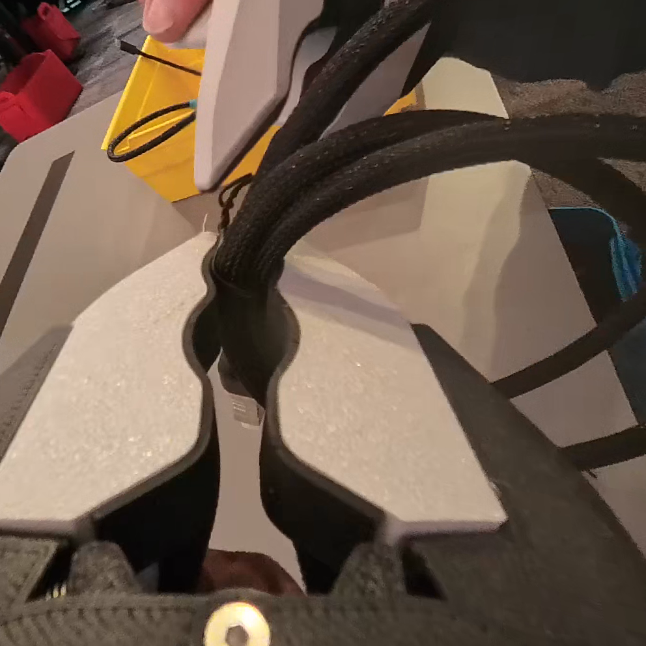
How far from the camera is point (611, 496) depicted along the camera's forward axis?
0.966 feet

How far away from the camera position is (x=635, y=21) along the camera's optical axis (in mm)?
262

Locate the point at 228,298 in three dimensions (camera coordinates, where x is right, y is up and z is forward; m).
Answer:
(-0.021, 0.006, 0.108)

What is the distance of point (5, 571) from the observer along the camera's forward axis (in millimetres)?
56

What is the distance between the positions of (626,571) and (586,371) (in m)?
0.282

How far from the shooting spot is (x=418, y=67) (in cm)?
16.0

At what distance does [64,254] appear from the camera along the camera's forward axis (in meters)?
0.606

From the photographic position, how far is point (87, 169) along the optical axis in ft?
2.281

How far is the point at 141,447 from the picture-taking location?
70 mm

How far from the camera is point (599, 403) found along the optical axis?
31.6cm

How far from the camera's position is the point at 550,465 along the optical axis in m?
0.077

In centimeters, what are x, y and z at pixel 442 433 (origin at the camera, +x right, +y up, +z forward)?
(1.6, -1.5, 7.9)

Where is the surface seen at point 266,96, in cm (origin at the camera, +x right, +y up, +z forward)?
(-1.3, 5.1, 11.2)
